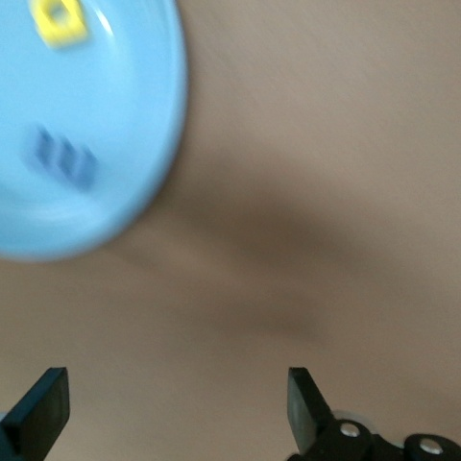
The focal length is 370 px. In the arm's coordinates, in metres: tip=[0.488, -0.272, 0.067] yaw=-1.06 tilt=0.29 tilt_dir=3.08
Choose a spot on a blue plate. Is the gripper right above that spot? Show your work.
Blue plate: pixel (32, 146)
Going straight down, the gripper lands at: (204, 298)
Error right in the picture ≈ -0.095 m
Error up in the picture ≈ 0.094 m
Picture right, in the arm's axes = (cos(yaw), sin(yaw)) = (cos(-1.06), sin(-1.06)) = (0.489, -0.872)
Picture up, in the arm's axes = (-sin(yaw), cos(yaw)) = (0.872, 0.489)
Move = error right × picture right + error up × picture up = -0.095 × (0.489, -0.872) + 0.094 × (0.872, 0.489) = (0.036, 0.129) m
New position = tip + move = (0.488, -0.272) + (0.036, 0.129) = (0.524, -0.143) m
Distance to move = √(0.036² + 0.129²) = 0.134 m
Lined up (within 0.02 m)? 0.134 ≥ 0.02, so no
